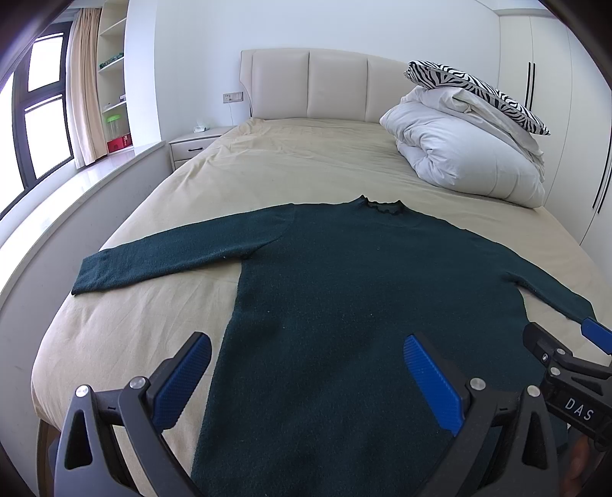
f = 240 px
How far does the nightstand at (x=195, y=143) sit from point (x=206, y=74)? In cm, please. Number only.
Answer: 71
Camera-to-point (x=402, y=390) range? In cm, please. Number only.
Answer: 17
Does point (x=120, y=350) lie farther from the camera than the nightstand at (x=195, y=143)?
Answer: No
Estimate the distance that separates point (x=261, y=217) and point (x=120, y=350). In cm, please. Number only.
Answer: 30
Between point (x=261, y=217) and point (x=367, y=304), which is nearer the lens?
Answer: point (x=367, y=304)
How far away does point (x=206, y=74) sit from the point where this was shot? In cm, please. Number only.
Answer: 135
